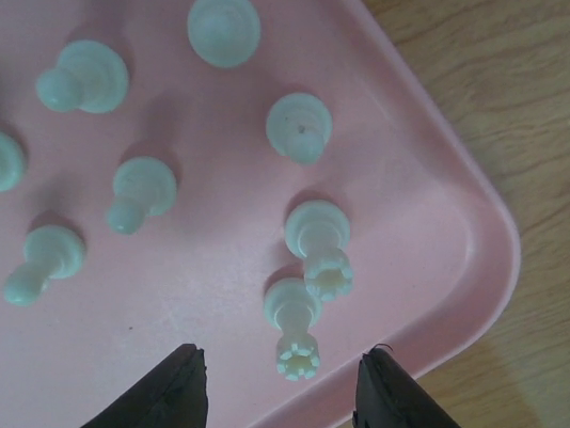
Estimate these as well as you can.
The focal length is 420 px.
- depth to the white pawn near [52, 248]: 111 mm.
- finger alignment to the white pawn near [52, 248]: Left: 63 mm and up: 18 mm.
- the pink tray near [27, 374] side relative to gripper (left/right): Left.
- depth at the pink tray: 139 mm.
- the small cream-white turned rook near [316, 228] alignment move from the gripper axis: Right: 7 mm and up: 23 mm.
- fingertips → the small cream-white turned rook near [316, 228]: 36 mm.
